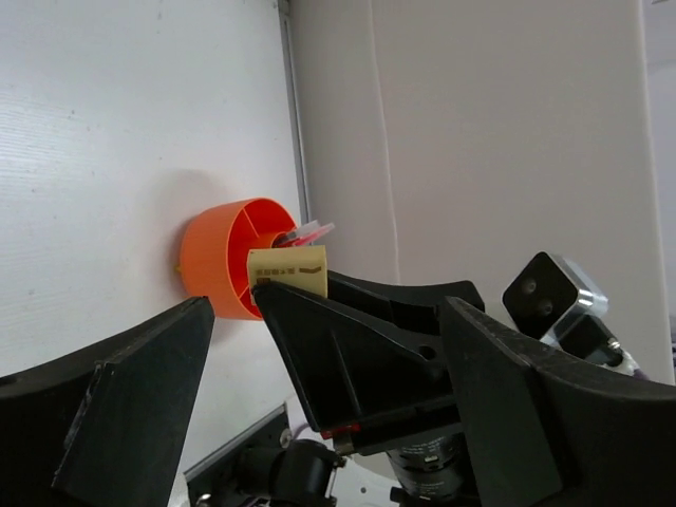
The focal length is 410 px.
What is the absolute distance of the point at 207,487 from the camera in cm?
50.8

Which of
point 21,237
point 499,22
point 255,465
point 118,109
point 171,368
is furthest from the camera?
point 499,22

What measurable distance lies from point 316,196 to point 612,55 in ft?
1.69

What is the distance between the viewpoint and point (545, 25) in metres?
0.60

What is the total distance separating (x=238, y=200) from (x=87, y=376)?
0.54 metres

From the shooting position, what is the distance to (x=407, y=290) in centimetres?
21.7

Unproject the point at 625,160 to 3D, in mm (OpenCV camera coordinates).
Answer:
(399, -139, 573)

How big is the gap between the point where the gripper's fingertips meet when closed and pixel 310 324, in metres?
0.03

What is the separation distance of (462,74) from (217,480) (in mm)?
692

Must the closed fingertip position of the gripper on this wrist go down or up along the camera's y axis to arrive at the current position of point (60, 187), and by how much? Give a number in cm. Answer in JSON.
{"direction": "up", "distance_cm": 8.4}

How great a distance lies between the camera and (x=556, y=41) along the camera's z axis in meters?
0.59

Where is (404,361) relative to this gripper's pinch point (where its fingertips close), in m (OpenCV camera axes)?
(0.034, 0.029, 0.035)

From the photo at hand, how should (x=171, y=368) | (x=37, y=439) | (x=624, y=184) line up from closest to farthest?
(x=37, y=439)
(x=171, y=368)
(x=624, y=184)

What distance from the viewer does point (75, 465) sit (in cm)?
7.4

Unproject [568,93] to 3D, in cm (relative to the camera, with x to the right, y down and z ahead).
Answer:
(33.1, -24.1, 59.5)

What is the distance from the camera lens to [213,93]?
56.7cm

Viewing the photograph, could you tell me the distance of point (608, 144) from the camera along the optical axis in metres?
0.58

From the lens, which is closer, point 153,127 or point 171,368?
point 171,368

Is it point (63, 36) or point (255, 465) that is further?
point (255, 465)

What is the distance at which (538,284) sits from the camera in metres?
0.23

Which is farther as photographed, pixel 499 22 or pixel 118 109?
pixel 499 22

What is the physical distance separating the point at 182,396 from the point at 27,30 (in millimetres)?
421

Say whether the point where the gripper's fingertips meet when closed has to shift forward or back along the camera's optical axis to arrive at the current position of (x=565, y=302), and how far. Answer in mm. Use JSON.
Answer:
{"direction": "forward", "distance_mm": 57}

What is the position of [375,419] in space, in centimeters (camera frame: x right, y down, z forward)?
(1.6, 7.7, 19.7)

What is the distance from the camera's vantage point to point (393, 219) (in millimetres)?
746

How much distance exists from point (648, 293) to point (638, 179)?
16.2 cm

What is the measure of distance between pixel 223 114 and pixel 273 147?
0.11 m
